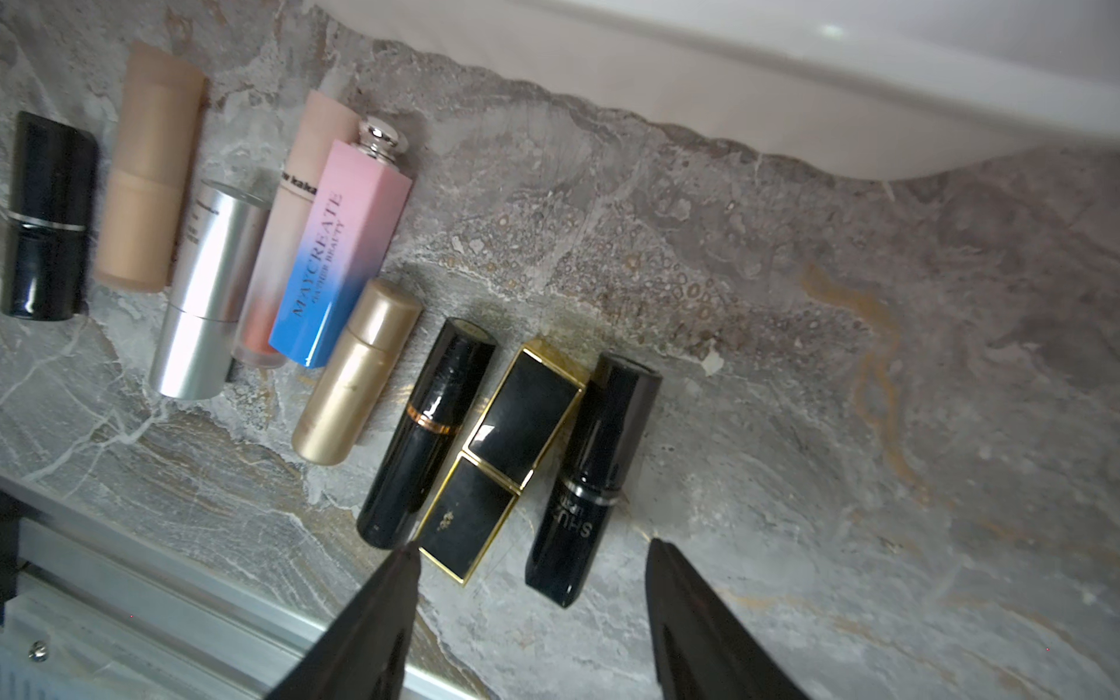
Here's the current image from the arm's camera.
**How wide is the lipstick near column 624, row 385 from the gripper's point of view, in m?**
Close to 0.019 m.

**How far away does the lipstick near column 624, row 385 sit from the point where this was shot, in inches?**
It's 4.5 in away.

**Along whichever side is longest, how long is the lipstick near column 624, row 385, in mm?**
76 mm.

